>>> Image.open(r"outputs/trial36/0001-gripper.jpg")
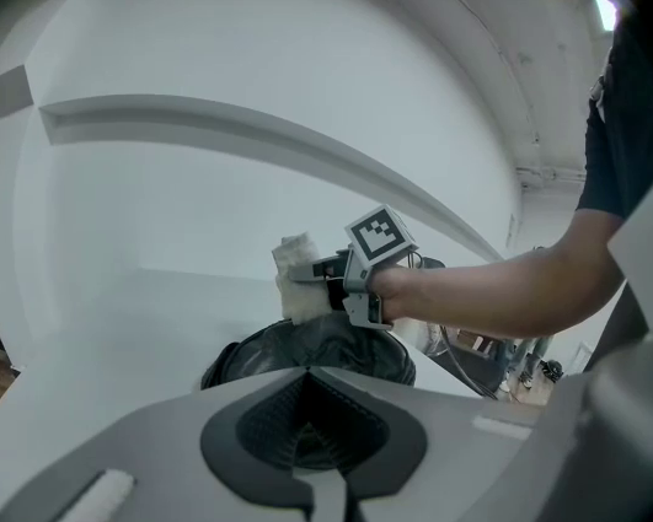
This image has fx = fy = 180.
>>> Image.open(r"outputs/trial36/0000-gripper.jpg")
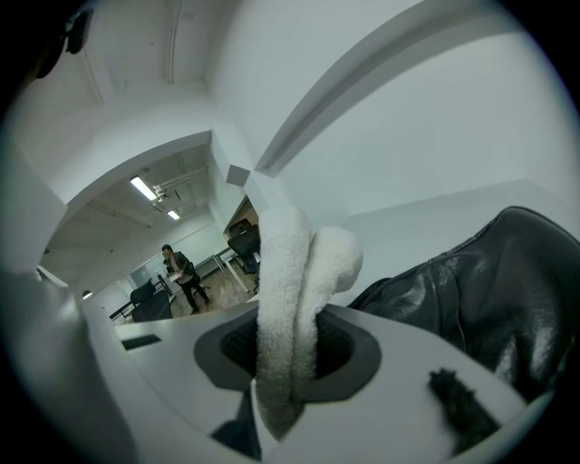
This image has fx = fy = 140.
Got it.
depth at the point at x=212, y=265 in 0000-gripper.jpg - 524.6cm
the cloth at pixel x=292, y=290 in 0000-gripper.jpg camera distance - 7.1cm
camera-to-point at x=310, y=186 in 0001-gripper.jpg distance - 94.5cm
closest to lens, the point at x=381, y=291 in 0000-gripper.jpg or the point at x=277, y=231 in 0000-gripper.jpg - the point at x=277, y=231 in 0000-gripper.jpg
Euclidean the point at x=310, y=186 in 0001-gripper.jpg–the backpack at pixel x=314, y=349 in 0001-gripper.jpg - 84.6cm
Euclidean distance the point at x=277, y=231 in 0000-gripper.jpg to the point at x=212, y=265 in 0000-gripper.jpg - 631.7cm
